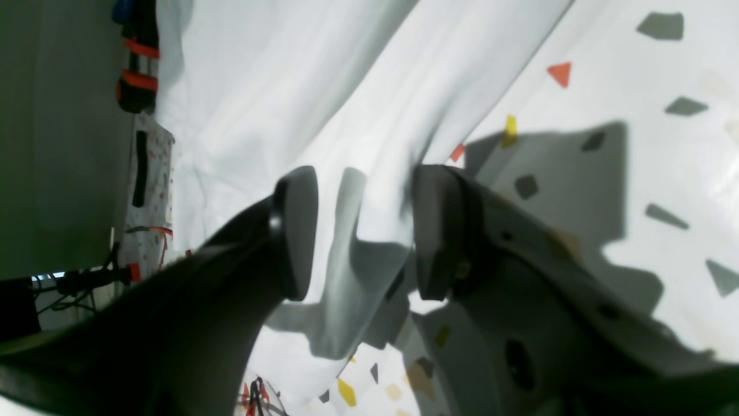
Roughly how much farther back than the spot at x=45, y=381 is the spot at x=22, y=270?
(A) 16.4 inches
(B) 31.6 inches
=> A
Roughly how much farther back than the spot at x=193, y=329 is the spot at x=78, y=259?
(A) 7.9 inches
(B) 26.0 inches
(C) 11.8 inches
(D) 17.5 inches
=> D
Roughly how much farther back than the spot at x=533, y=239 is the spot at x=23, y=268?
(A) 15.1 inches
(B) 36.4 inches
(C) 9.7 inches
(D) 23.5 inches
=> A
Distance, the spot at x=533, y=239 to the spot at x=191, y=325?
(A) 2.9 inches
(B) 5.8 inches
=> A
